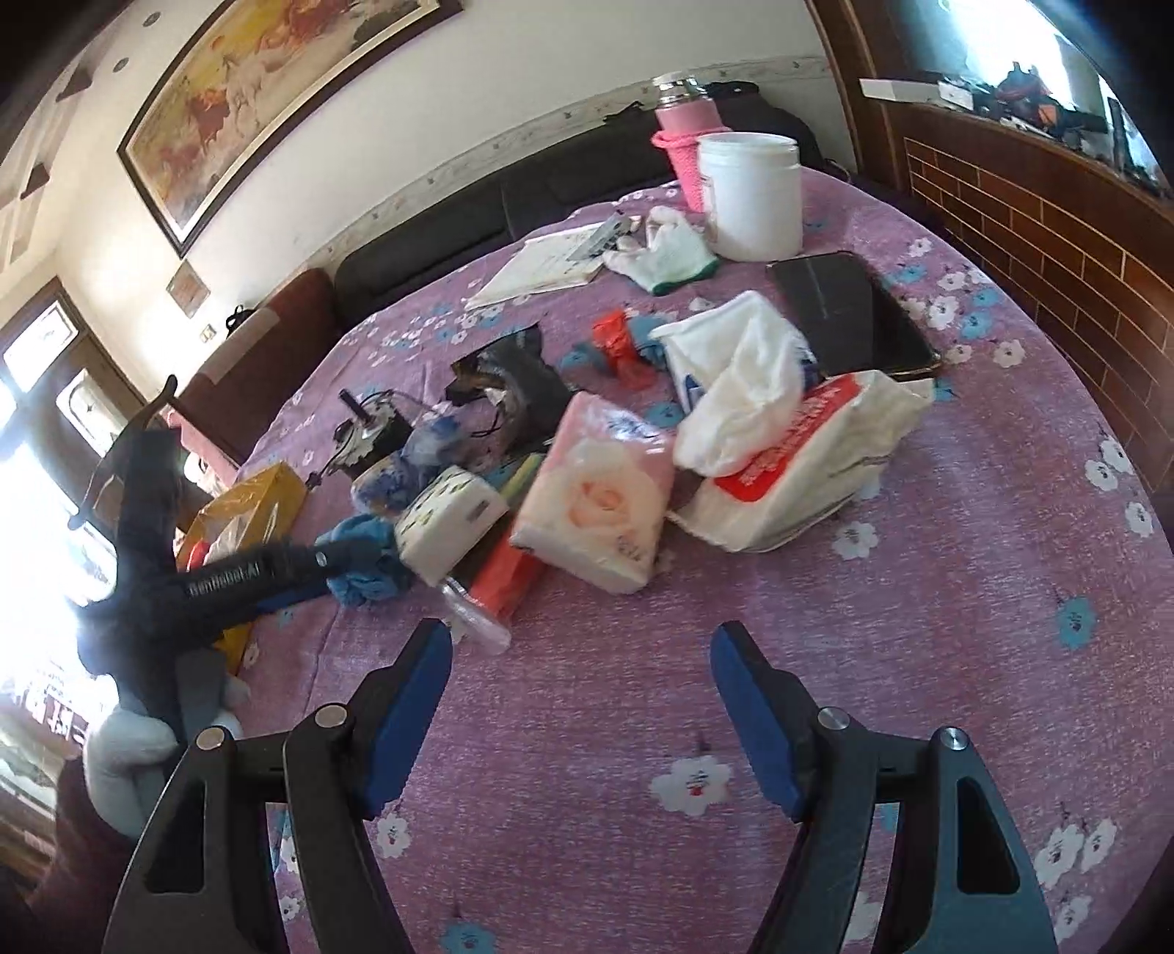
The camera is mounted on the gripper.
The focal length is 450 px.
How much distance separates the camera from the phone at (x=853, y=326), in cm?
I'd estimate 22.0 cm.
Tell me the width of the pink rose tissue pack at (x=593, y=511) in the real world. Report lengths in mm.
Around 55 mm, I'd say.
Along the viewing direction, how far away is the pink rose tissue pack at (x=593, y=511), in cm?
17.6 cm or so.
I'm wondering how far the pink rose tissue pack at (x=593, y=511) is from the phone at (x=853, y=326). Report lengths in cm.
My estimate is 20.0 cm.
